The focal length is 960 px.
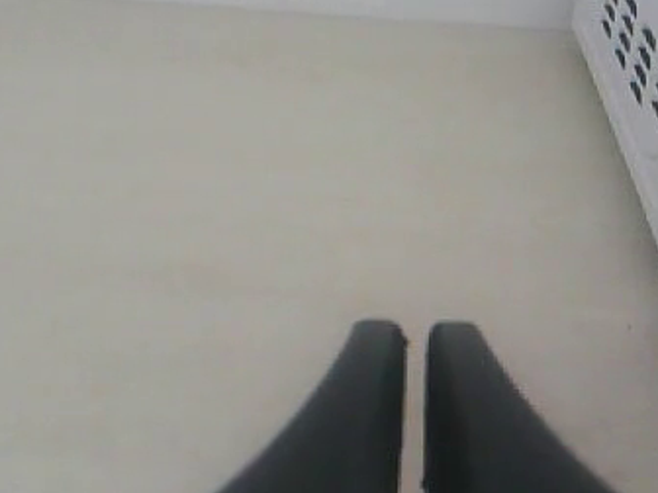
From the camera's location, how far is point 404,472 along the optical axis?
0.112m

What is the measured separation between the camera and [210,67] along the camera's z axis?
597mm

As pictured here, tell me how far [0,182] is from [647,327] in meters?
0.315

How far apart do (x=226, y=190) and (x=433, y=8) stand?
0.795 ft

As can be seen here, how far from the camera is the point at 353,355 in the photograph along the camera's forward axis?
0.105m

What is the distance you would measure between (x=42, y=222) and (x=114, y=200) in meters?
0.034

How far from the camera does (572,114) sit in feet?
1.839

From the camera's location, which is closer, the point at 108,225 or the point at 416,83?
the point at 108,225

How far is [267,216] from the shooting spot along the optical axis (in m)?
0.474

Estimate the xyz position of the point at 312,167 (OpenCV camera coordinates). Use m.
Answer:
(-0.009, -0.042, 0.509)

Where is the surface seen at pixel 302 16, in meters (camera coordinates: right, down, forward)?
(-0.019, -0.159, 0.661)

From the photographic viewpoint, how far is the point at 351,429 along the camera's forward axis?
0.090m

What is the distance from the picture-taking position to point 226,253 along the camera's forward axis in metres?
0.450

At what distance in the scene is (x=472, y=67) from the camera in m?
0.606

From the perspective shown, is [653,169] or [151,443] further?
[653,169]

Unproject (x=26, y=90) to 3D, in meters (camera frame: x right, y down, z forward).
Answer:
(-0.171, -0.090, 0.568)

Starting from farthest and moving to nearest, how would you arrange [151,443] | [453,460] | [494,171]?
[494,171] > [151,443] > [453,460]

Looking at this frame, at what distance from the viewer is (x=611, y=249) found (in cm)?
45.4

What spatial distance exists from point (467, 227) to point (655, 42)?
127mm

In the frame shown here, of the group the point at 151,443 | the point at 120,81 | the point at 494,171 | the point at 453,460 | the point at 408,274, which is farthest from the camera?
the point at 120,81

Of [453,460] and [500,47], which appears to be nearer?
[453,460]

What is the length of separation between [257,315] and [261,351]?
22 mm

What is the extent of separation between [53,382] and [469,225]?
0.654 feet
